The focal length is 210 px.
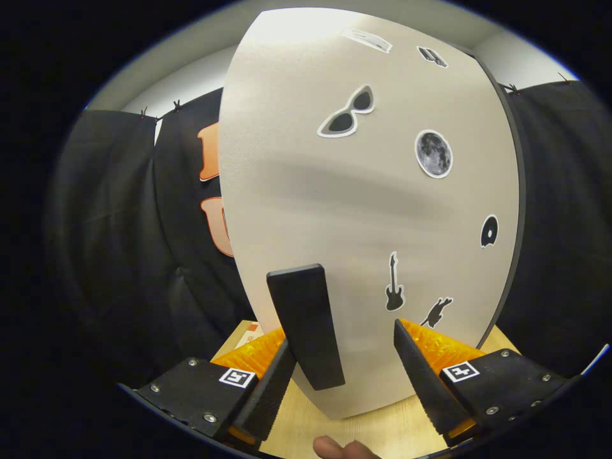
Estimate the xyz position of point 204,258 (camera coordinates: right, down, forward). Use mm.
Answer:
(-482, 146, 890)

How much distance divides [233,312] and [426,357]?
103.9cm

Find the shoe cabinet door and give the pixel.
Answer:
(369, 203)

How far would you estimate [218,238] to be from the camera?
847 millimetres

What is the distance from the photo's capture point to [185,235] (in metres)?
0.874

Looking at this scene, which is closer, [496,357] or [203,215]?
[496,357]

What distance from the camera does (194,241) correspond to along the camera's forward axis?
0.878 metres

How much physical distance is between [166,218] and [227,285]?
1.561 ft

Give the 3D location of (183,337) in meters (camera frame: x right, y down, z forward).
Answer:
(-0.662, 0.604, 0.793)

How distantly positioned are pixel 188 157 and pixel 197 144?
0.078 metres

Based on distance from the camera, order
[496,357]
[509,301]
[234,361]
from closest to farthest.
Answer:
1. [496,357]
2. [234,361]
3. [509,301]

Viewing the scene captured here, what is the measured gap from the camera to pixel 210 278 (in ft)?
2.981

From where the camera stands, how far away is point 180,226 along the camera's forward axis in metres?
0.863

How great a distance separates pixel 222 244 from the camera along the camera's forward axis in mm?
848

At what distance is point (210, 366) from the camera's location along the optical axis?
0.073m

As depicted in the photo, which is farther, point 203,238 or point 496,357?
point 203,238

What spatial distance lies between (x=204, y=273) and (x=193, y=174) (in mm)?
519

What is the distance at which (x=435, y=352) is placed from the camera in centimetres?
7.9
